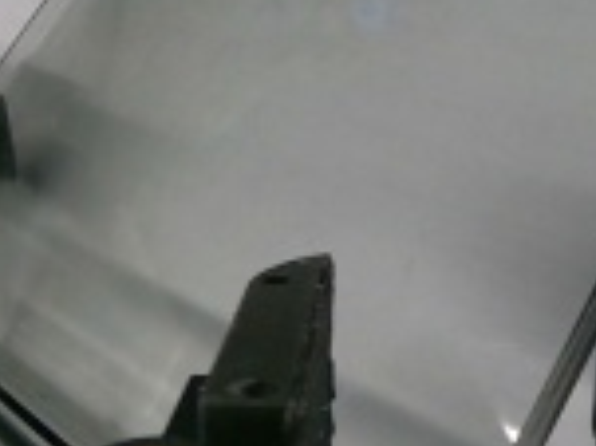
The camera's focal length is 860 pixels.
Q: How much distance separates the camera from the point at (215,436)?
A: ~7 cm
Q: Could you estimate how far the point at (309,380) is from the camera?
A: ~7 cm
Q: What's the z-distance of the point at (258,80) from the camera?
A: ~19 cm
